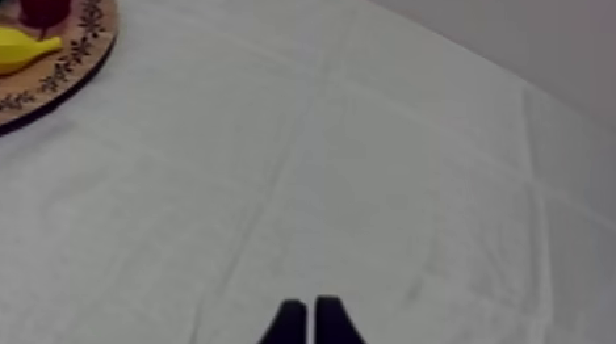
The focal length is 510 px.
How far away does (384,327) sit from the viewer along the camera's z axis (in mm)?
300

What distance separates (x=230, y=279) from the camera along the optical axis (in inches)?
11.83

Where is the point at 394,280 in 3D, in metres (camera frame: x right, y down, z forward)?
(0.057, 0.071, 0.328)

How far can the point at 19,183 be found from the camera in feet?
1.042

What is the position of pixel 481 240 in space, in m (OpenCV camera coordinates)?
(0.133, 0.052, 0.375)

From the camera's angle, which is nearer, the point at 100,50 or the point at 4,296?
the point at 4,296

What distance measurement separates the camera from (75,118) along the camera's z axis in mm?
372

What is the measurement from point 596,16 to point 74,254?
23.44 inches

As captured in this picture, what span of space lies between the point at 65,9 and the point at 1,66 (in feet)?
0.310

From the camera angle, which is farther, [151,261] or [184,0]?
[184,0]

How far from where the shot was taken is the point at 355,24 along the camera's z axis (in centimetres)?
56.8

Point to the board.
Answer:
(5, 107)

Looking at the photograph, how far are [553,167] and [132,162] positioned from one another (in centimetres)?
39.7

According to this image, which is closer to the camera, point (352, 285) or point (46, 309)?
point (46, 309)

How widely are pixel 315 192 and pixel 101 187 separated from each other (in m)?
0.153

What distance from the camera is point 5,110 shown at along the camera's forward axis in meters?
0.351

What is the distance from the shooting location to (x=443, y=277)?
339 mm

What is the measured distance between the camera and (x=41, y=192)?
0.317m
